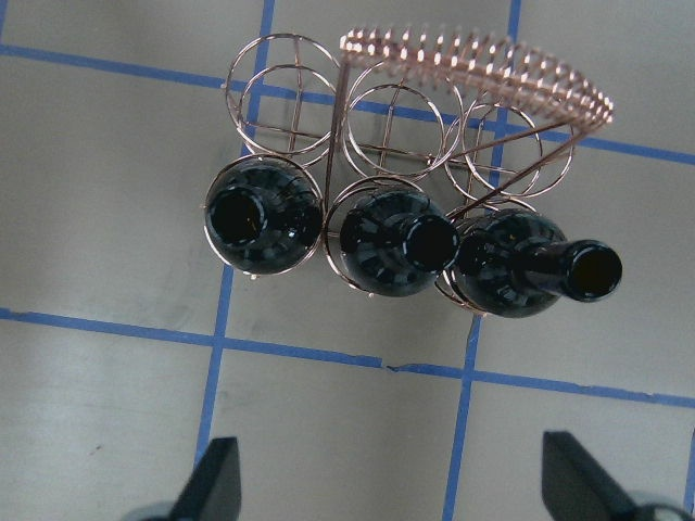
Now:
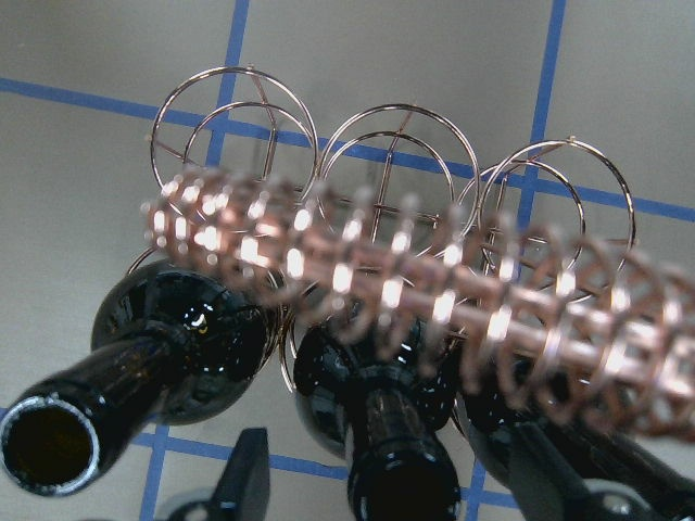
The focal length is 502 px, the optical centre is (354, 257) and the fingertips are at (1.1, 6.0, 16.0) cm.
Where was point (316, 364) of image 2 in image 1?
[357, 229]
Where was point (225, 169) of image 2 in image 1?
[262, 123]
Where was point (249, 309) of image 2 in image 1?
[311, 194]
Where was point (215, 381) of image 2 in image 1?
[287, 241]
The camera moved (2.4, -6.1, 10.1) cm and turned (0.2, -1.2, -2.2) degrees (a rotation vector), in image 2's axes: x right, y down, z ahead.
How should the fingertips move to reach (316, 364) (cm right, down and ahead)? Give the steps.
Match in image 1: (357, 229)
Lens distortion: small
With the camera's turn undone = (357, 229) rotated by (-0.2, 1.2, 2.2) degrees = (369, 231)
Shift in y = 231 - 364 = -133 px
Pixels from centre = 231 - 257 = -26 px
Depth = (focal length · move down - pixels from centre · move ahead) / shift = (502 · (-6.1) - (-26) · 10.1) / (-133) = (-3062.2 - (-262.6)) / (-133) = -2799.6 / (-133) = 21.0 cm
Right of the camera = (x - centre x) · depth / focal length = (316 - 354) · 21.0 / 502 = -1.6 cm
Down from the camera = (y - centre y) · depth / focal length = (364 - 257) · 21.0 / 502 = 4.5 cm
From the fingertips = (right, down, depth) - fingertips = (-1.6, 4.5, 21.0) - (1.1, 6.0, 16.0) = (-2.7, -1.5, 5.0) cm
Would the fingertips close on that exact spot? no
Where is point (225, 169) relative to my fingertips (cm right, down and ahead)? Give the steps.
Match in image 1: (262, 123)
Lens distortion: small
With the camera's turn undone = (262, 123) rotated by (-0.2, 1.2, 2.2) degrees = (278, 122)
Shift in x = 278 - 225 = 53 px
Pixels from centre = 278 - 354 = -76 px
Depth = (focal length · move right - pixels from centre · move ahead) / shift = (502 · 2.4 - (-76) · 10.1) / 53 = (1204.8 - (-767.6)) / 53 = 1972.4 / 53 = 37.2 cm
Right of the camera = (x - centre x) · depth / focal length = (225 - 354) · 37.2 / 502 = -9.6 cm
Down from the camera = (y - centre y) · depth / focal length = (169 - 257) · 37.2 / 502 = -6.5 cm
From the fingertips = (right, down, depth) - fingertips = (-9.6, -6.5, 37.2) - (1.1, 6.0, 16.0) = (-10.7, -12.5, 21.2) cm
Would the fingertips close on that exact spot? no
